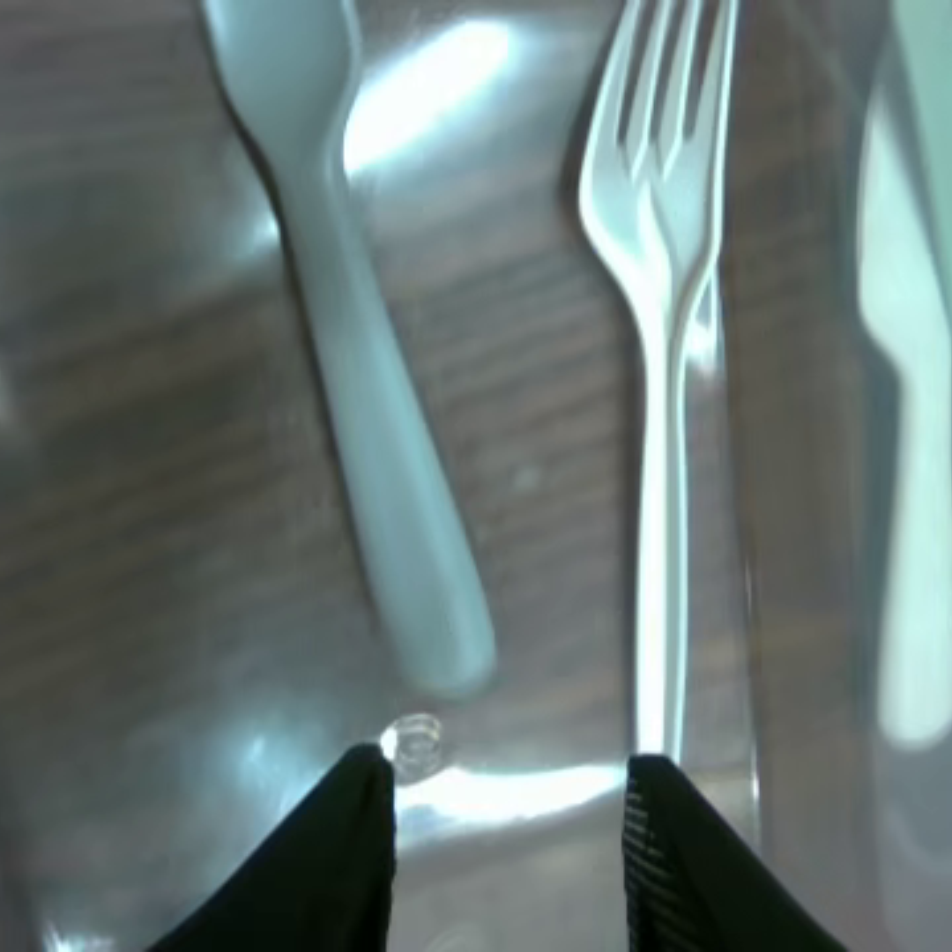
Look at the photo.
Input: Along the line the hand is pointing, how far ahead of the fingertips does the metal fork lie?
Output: roughly 11.2 centimeters
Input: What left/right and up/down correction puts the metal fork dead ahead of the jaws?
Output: 2.9 centimeters right, 5.0 centimeters up
